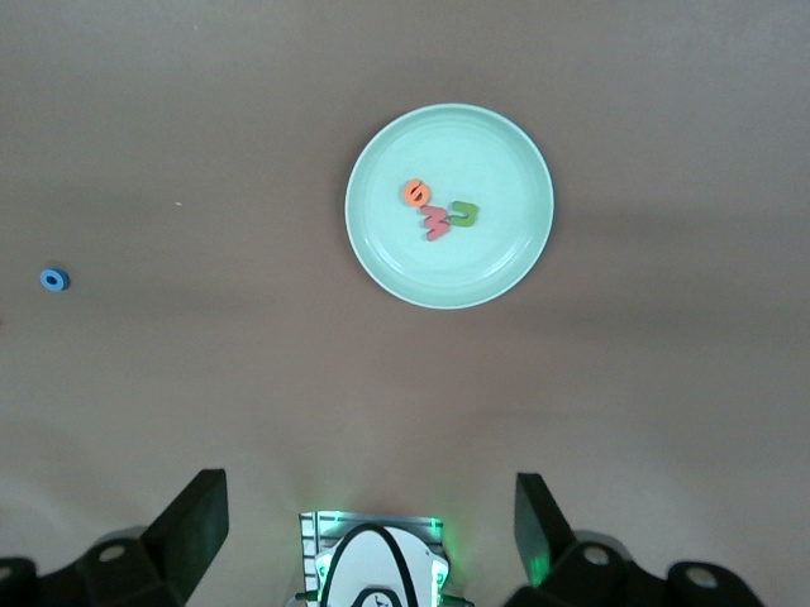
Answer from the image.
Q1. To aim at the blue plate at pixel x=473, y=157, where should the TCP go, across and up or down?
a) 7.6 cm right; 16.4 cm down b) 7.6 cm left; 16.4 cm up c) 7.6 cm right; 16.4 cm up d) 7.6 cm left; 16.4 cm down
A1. c)

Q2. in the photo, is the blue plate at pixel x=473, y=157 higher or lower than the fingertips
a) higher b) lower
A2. a)

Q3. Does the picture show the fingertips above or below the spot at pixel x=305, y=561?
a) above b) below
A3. a)

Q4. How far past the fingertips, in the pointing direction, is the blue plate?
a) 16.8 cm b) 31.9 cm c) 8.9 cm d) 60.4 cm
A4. b)

